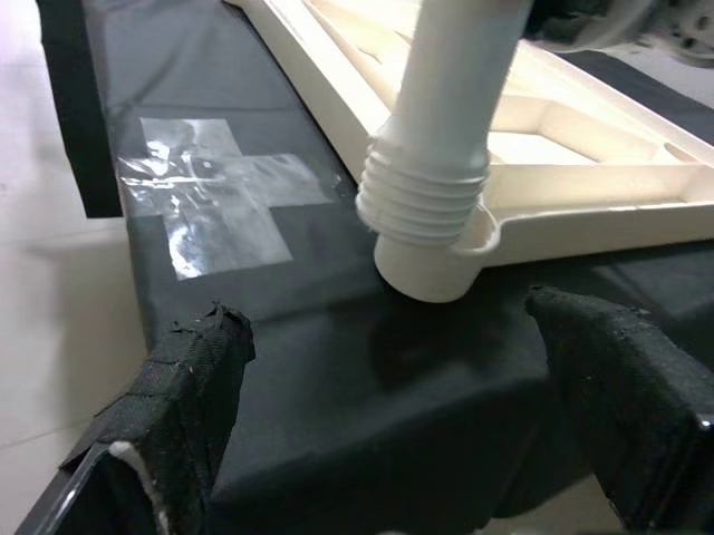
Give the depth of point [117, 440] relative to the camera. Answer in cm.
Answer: 5.9 centimetres.
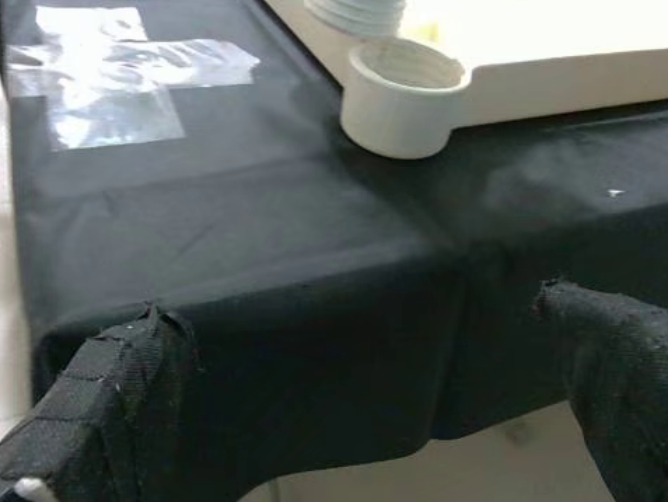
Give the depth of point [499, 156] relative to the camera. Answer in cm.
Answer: 30.3 centimetres.
